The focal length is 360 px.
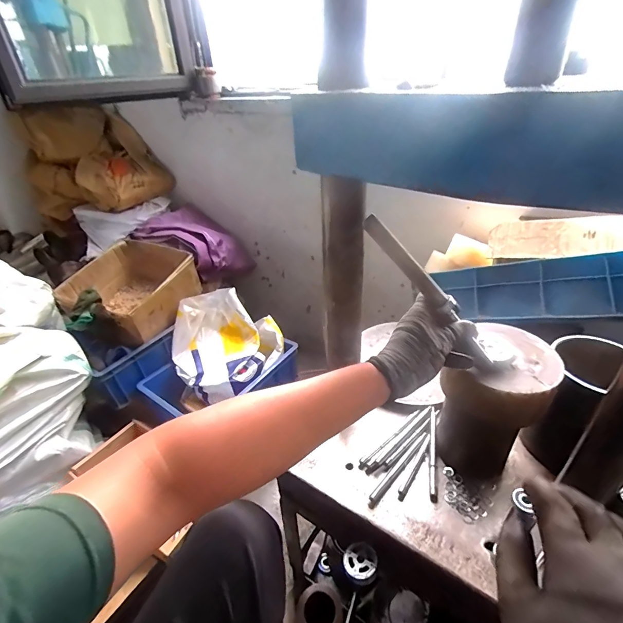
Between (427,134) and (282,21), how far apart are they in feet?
5.750

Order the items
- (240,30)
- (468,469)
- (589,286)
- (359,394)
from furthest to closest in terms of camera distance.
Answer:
(240,30) > (589,286) > (468,469) > (359,394)

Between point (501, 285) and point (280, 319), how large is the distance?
0.992 m

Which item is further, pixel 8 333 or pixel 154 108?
pixel 154 108

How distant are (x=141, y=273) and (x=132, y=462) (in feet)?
3.330

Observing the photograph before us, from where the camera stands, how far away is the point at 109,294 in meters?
1.190

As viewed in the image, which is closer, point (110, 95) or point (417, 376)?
point (417, 376)

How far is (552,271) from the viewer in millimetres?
687

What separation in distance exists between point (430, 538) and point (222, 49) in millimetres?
1692

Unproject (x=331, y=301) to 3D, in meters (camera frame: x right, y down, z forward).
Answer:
(0.032, -0.016, 0.592)

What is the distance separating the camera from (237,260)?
1.488 meters

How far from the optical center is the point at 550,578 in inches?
9.24

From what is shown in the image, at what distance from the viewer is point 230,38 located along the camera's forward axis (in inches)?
56.87

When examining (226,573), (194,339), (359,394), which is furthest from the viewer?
(194,339)

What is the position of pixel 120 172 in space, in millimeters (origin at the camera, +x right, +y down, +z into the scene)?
(-780, -564, 1475)

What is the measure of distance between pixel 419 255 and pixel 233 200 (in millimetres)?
804

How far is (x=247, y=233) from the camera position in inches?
57.33

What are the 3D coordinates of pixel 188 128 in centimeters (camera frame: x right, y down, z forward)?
(-47.2, -70.6, 139.5)

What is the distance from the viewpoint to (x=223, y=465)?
34.2cm

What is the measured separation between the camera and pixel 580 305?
2.172ft

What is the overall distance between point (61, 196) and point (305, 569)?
1.588 metres

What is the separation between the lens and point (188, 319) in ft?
3.568

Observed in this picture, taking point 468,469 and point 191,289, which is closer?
point 468,469
